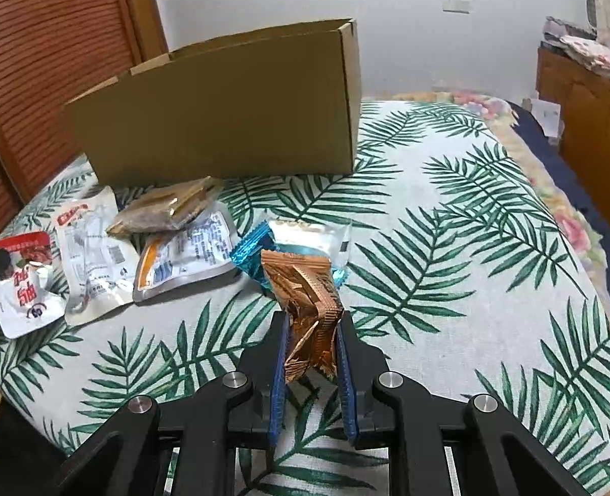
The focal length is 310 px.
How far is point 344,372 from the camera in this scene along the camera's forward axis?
0.281 ft

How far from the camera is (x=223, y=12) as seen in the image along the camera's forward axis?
1590mm

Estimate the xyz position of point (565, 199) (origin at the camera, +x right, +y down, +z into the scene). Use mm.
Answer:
(638, -114, 561)

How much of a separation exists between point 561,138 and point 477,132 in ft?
5.501

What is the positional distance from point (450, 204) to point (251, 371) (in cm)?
19.4

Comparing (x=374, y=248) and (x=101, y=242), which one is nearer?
(x=374, y=248)

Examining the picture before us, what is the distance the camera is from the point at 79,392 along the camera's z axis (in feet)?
0.451

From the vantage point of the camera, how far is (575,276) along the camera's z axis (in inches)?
5.80

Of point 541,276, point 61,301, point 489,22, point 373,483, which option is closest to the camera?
point 373,483

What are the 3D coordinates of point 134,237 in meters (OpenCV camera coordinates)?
(-0.148, -0.008, 0.242)

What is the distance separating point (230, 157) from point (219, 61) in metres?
0.092

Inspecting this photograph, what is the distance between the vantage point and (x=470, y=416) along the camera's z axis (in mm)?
62

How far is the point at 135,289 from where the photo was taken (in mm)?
192

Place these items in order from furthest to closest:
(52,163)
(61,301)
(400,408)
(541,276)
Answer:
1. (52,163)
2. (61,301)
3. (541,276)
4. (400,408)

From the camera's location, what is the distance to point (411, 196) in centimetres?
23.0

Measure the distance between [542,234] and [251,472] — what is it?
9.18 inches

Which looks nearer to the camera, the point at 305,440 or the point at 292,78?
the point at 305,440

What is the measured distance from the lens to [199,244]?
7.85 inches

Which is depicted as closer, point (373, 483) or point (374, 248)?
point (373, 483)

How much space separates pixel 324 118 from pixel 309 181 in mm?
57

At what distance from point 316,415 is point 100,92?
32.4 centimetres

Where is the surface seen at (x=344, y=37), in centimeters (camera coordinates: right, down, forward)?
(3.0, -15.9, 19.7)

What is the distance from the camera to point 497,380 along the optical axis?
0.390 feet
